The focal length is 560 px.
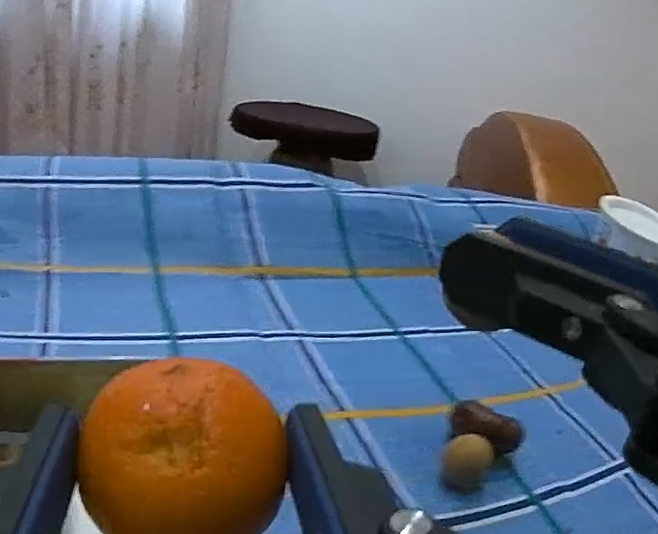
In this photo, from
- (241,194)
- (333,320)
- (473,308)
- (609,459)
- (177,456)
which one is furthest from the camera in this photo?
(241,194)

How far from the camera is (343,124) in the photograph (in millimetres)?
2200

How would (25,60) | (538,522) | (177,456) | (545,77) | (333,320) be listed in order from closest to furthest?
(177,456)
(538,522)
(333,320)
(25,60)
(545,77)

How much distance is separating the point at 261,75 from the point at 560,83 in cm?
144.1

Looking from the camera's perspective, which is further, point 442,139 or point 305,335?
point 442,139

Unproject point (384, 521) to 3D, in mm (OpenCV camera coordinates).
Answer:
(11, 40, 82)

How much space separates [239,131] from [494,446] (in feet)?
6.449

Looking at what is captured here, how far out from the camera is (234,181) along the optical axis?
1.454 ft

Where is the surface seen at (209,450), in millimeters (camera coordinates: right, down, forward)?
(-22, 35, 100)

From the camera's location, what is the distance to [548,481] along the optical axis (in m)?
0.274

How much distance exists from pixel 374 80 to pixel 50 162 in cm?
229.0

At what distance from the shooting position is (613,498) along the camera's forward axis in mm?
268

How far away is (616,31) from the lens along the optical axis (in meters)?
2.255

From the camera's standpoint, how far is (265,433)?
0.359 ft

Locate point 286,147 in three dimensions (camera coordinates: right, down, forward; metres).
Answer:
(-0.158, -0.474, 2.180)

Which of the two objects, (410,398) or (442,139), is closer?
(410,398)

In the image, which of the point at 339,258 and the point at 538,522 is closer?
the point at 538,522

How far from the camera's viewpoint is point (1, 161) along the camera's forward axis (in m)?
0.386

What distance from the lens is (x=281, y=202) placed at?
44.8cm

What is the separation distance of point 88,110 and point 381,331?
149.6cm

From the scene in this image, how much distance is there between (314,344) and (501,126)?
153.6cm

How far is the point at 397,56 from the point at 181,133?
1.061 m

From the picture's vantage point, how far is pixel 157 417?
100 mm
